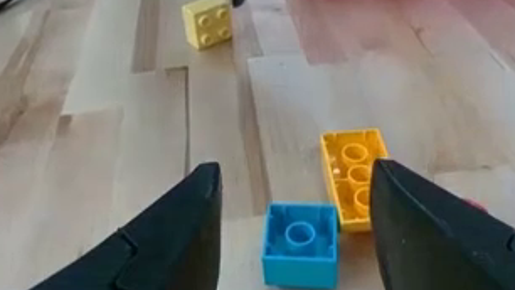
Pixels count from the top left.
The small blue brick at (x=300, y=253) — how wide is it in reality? 3.2 centimetres
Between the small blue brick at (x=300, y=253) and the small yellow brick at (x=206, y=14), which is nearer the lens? Should be the small blue brick.
